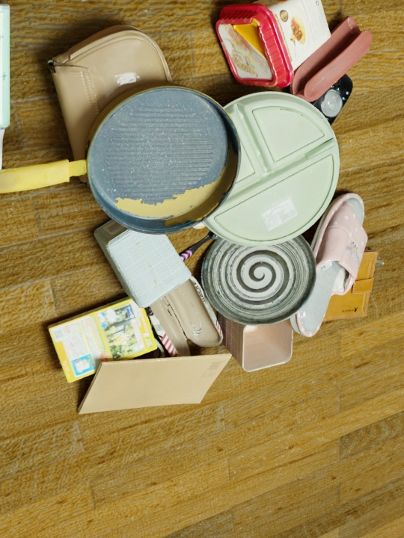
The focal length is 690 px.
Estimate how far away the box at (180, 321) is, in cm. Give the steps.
Edges: (184, 282), (216, 346)
Actual size ≈ 11.1 cm
Size in the image = sqrt((216 - 184)^2 + (346 - 282)^2) = 72 px
Depth = focal length * actual size / size in the image = 690 * 11.1 / 72 = 106.4 cm
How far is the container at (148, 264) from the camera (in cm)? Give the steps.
Edges: (110, 220), (160, 298)
Actual size ≈ 13.3 cm
Size in the image = sqrt((160 - 110)^2 + (298 - 220)^2) = 93 px
Depth = focal length * actual size / size in the image = 690 * 13.3 / 93 = 98.7 cm
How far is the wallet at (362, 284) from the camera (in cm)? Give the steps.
Edges: (367, 250), (344, 319)
Actual size ≈ 13.0 cm
Size in the image = sqrt((367 - 344)^2 + (319 - 250)^2) = 73 px
Depth = focal length * actual size / size in the image = 690 * 13.0 / 73 = 122.9 cm
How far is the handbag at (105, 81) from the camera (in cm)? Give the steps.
Edges: (65, 129), (159, 46)
Actual size ≈ 16.3 cm
Size in the image = sqrt((159 - 65)^2 + (129 - 46)^2) = 125 px
Depth = focal length * actual size / size in the image = 690 * 16.3 / 125 = 90.0 cm
